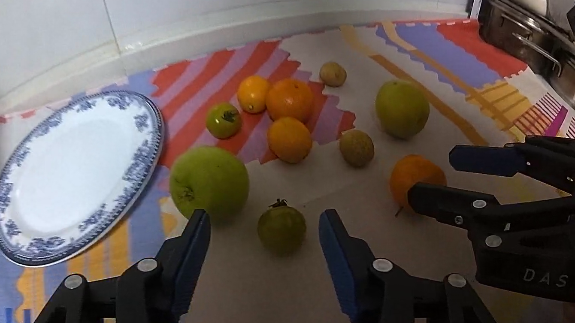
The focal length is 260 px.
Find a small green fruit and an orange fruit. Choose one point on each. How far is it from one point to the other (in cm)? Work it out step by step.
Small green fruit: at (282, 223), depth ≈ 14.3 cm
Orange fruit: at (289, 140), depth ≈ 19.1 cm
Gap in the image plane ≈ 4.8 cm
Depth gap = 19.1 − 14.3 = 4.8 cm
Distance = √(gap in the image plane² + depth gap²) = √(4.8² + 4.8²) = 6.8 cm
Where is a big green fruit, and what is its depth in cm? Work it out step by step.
Position in the image: (208, 179)
Opposite edges: (169, 178), (248, 189)
Span in pixels = √((248 − 169)² + (189 − 178)²) = 80 px
Actual span ≈ 4.8 cm
Depth = focal length × actual span ÷ span in pixels = 260 × 4.8 ÷ 80 = 15.6 cm
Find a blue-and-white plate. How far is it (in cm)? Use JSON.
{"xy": [75, 175], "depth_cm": 20.2}
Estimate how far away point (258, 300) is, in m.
0.133
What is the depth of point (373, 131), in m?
0.225
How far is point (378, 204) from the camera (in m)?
0.172
